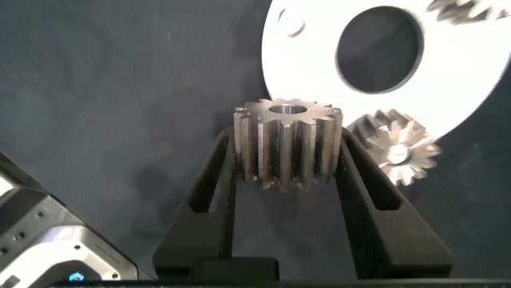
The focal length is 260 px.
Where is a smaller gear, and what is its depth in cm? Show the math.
Position in the image: (396, 140)
Endpoints: (374, 114), (426, 175)
Span in pixels = √((426 − 374)² + (175 − 114)²) = 80 px
Physical span ≈ 4.6 cm
Distance = focal length × physical span / span in pixels = 260 × 4.6 / 80 = 14.9 cm
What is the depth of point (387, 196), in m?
0.082
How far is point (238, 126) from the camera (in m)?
0.097
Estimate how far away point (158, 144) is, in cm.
20.3
